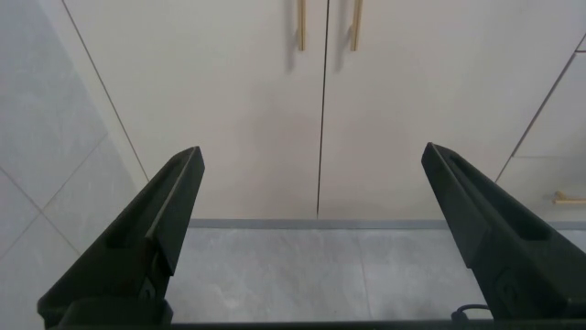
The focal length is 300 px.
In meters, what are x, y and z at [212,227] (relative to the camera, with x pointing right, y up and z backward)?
(-0.251, -0.184, -0.929)

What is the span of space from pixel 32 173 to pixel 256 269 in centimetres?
55.5

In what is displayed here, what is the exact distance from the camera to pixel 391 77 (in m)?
0.538

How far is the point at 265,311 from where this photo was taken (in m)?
0.750

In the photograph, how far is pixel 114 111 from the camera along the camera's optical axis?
23.54 inches

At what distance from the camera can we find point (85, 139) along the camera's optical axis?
56.5 centimetres

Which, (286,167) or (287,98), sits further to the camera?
(286,167)

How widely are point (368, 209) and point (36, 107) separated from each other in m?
0.718

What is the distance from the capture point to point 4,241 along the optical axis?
40.9cm

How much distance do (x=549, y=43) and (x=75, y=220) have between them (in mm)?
878

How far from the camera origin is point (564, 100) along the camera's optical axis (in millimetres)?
554

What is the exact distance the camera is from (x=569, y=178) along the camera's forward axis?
27.22 inches

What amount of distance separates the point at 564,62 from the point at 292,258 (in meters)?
0.728

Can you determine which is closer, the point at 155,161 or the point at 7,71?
the point at 7,71

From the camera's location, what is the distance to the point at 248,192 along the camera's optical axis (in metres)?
0.755

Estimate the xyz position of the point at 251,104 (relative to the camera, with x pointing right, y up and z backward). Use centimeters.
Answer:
(-8.2, 12.6, -58.4)

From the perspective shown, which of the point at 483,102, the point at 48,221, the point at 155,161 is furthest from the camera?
the point at 155,161

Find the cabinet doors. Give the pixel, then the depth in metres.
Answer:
[317, 92], 0.563 metres
